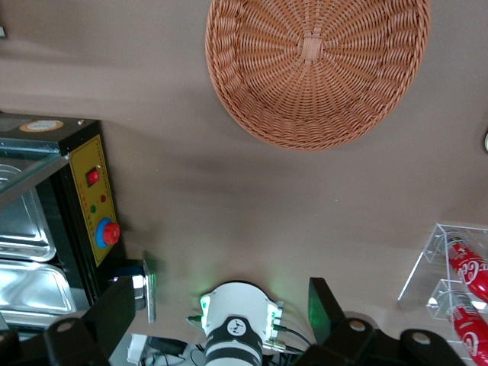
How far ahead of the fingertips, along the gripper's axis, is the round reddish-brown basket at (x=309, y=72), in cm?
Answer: 32.2
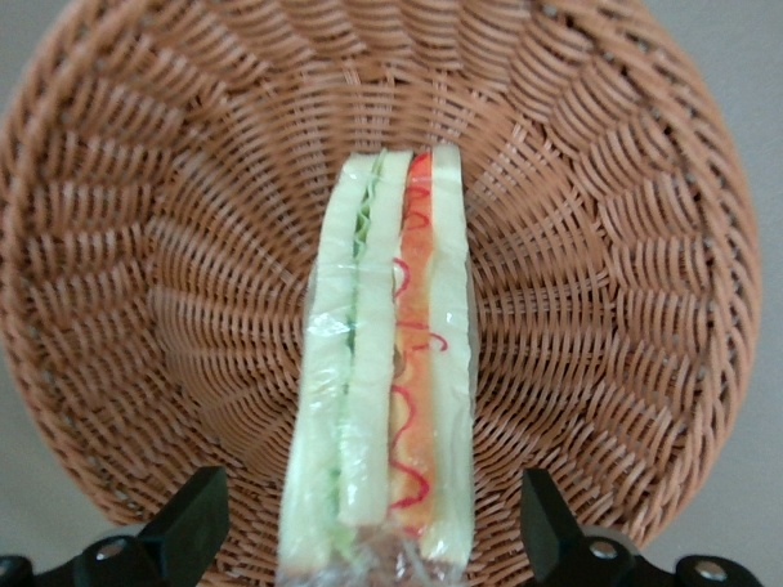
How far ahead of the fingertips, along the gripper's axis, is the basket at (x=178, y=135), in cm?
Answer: 7.2
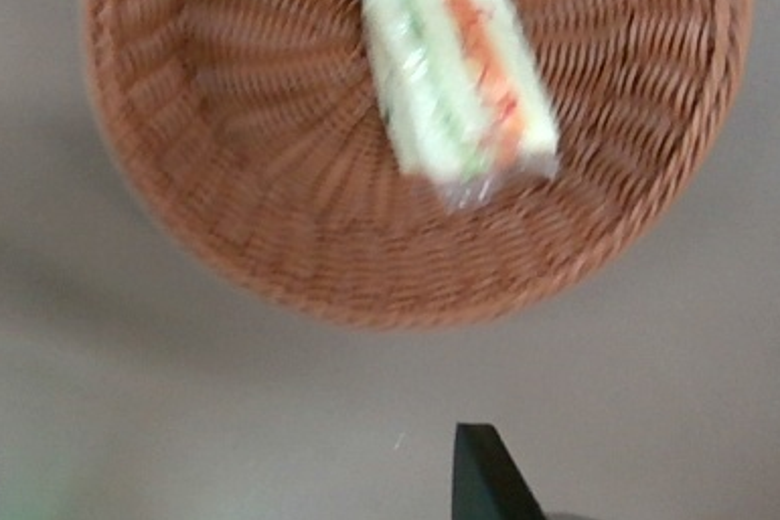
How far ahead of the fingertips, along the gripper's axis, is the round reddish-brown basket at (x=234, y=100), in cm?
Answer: 26.5
